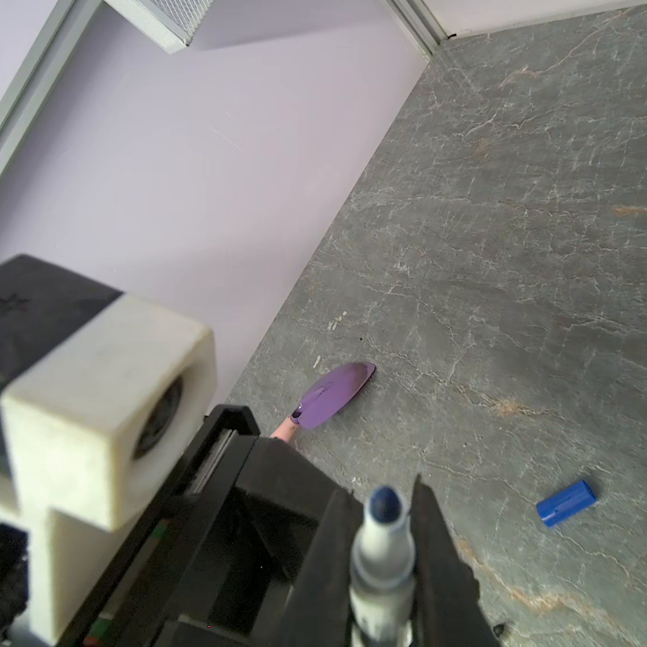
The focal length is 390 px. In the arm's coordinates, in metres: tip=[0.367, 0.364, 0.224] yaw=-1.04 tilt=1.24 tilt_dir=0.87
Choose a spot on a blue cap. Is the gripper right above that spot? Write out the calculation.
Blue cap: at (575, 498)
Where the gripper would land: (374, 509)
Offset right in the picture: about -0.019 m (as if seen from straight overhead; perspective puts the point's pixel right of the landing spot)
Offset up in the picture: about 0.027 m
Picture right, in the arm's axes = (cos(yaw), sin(yaw)) = (cos(-1.04), sin(-1.04)) = (0.506, -0.862)
Picture up, in the arm's axes = (-sin(yaw), cos(yaw)) = (0.862, 0.506)
Move = offset right * picture right + offset up * picture up = -0.019 * (0.506, -0.862) + 0.027 * (0.862, 0.506) = (0.014, 0.030) m
New position = tip + move = (0.367, 0.364) + (0.014, 0.030) = (0.381, 0.394) m
Length of the move = sqrt(0.014^2 + 0.030^2) = 0.033 m
Lined up (within 0.02 m)? 0.033 >= 0.02, so no
